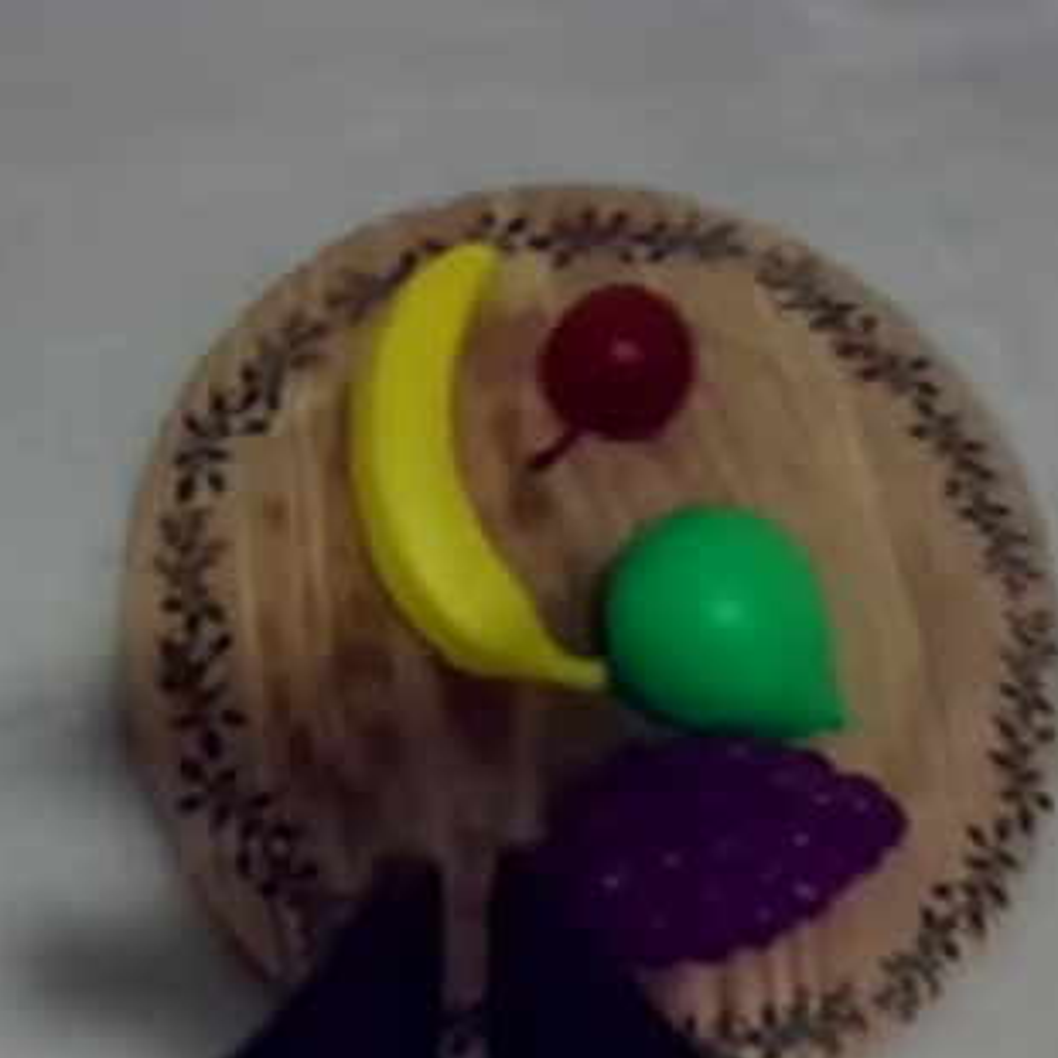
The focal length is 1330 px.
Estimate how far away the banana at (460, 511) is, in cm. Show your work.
True size ≈ 12.4 cm
Endpoints: (403, 289), (504, 679)
Size in the image = √((504 - 403)² + (679 - 289)²) = 403 px
Depth = focal length · true size / size in the image = 1330 · 12.4 / 403 = 40.9 cm
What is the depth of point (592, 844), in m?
0.348
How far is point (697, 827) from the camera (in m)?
0.346
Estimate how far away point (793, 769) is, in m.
0.359
